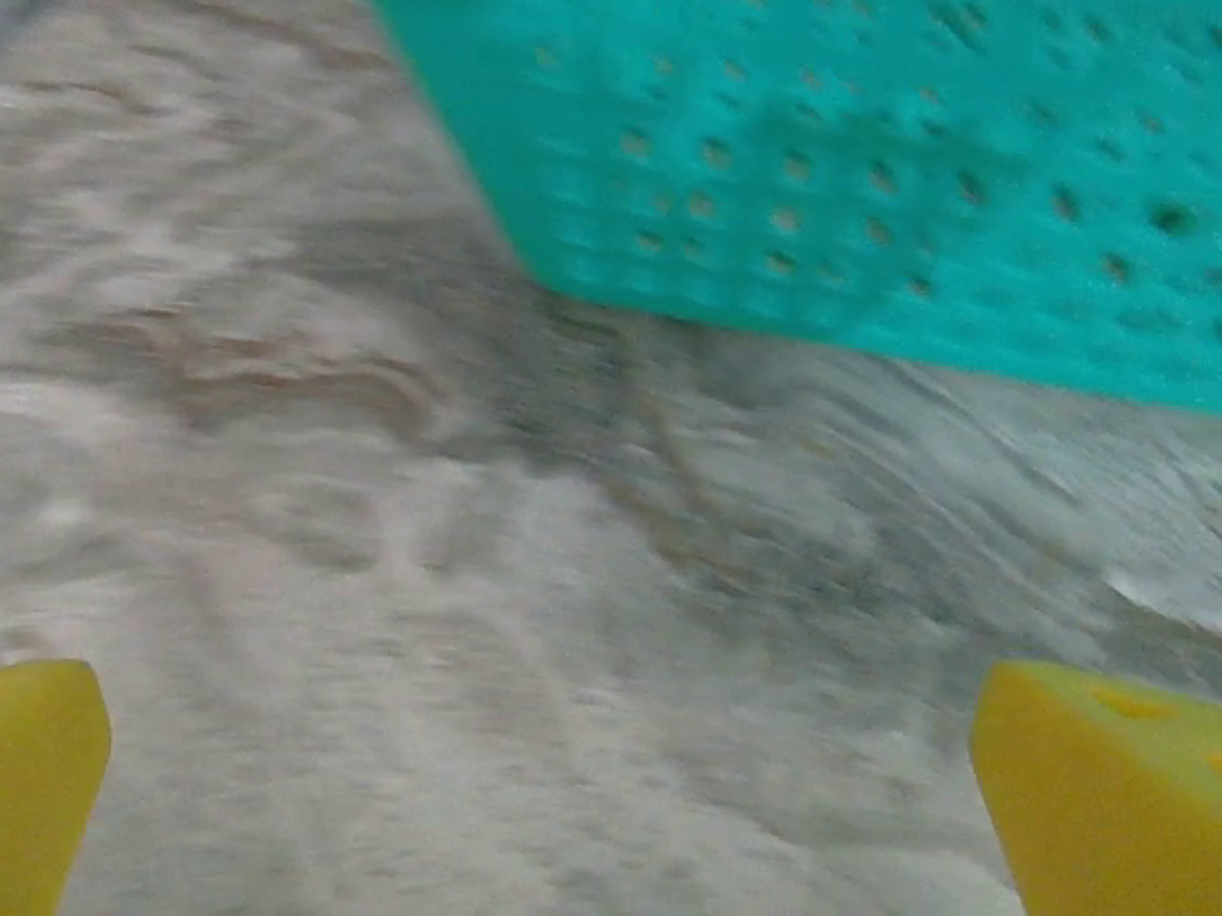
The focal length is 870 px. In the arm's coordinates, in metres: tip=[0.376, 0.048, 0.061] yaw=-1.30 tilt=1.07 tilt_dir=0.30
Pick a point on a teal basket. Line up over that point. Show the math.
Teal basket: pixel (870, 100)
Going straight down, the gripper lands at: (551, 793)
Offset right in the image ≈ 0.037 m
Offset up in the image ≈ 0.052 m
Image right, in the arm's axes = (cos(yaw), sin(yaw)) = (cos(-1.30), sin(-1.30)) = (0.267, -0.964)
Image up, in the arm's axes = (-sin(yaw), cos(yaw)) = (0.964, 0.267)
Move = offset right × image right + offset up × image up = 0.037 × (0.267, -0.964) + 0.052 × (0.964, 0.267) = (0.060, -0.022) m
Goal = tip + move = (0.376, 0.048) + (0.060, -0.022) = (0.436, 0.026) m
Length of the move = √(0.060² + (-0.022)²) = 0.064 m
Lined up before the move (within 0.02 m)? 0.064 ≥ 0.02, so no
